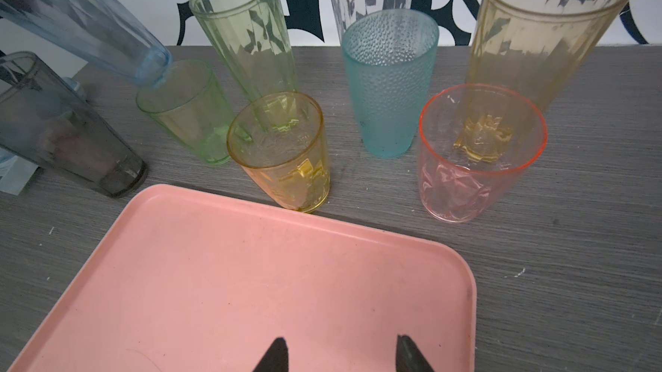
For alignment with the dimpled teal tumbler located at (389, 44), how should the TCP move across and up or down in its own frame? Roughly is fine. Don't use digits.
right five centimetres; up eleven centimetres

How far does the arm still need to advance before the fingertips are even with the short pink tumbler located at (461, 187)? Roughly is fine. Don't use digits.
ten centimetres

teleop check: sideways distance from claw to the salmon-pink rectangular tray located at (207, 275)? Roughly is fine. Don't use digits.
left thirteen centimetres

